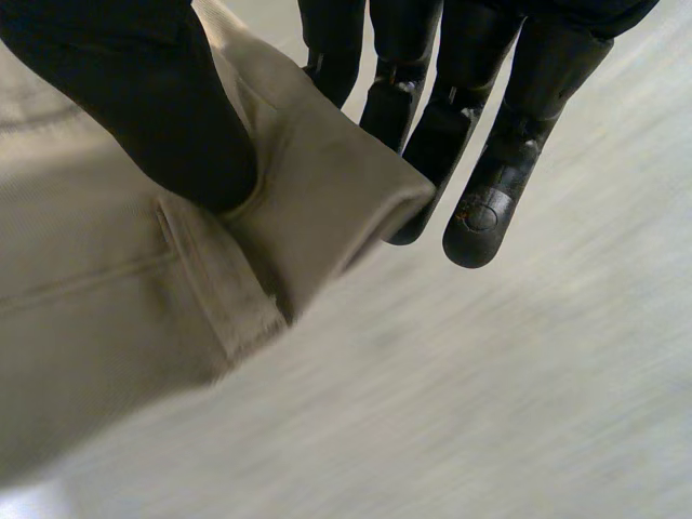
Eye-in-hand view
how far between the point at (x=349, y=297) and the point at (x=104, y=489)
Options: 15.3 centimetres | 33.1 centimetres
33.1 centimetres
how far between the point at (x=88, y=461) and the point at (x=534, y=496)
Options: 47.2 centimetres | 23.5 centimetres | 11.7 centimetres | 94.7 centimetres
47.2 centimetres
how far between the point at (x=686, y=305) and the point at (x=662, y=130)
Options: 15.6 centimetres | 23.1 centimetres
23.1 centimetres
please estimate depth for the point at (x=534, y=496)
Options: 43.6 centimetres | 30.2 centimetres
43.6 centimetres
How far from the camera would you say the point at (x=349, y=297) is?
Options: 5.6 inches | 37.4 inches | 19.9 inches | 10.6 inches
19.9 inches
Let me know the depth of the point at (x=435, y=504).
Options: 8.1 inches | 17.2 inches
17.2 inches
